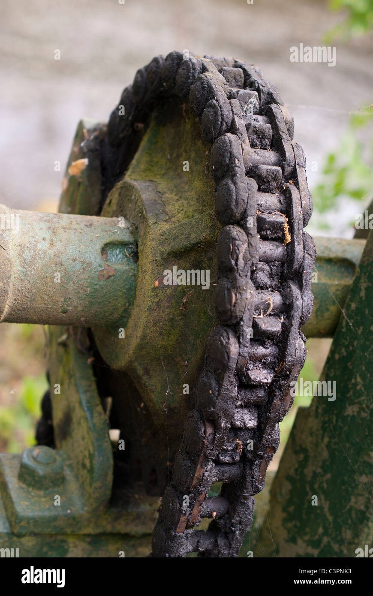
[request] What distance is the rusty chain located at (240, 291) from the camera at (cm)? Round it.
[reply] roughly 66 cm
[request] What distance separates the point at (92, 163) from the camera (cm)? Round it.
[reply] roughly 94 cm
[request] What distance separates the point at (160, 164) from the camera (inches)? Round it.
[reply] roughly 33 in
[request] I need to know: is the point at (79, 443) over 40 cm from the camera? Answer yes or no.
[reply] yes
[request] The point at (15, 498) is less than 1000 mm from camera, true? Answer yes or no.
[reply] yes
